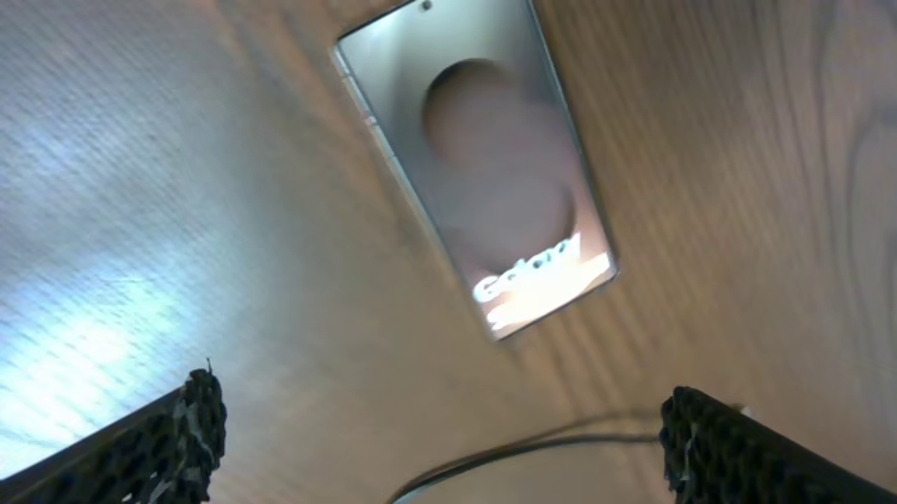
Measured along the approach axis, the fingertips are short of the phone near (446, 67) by 13.0 centimeters.
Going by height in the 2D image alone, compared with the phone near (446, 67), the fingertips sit lower.
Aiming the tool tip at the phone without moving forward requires 0.2 centimeters to the left and 5.8 centimeters up.
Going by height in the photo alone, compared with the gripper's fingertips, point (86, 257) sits higher.
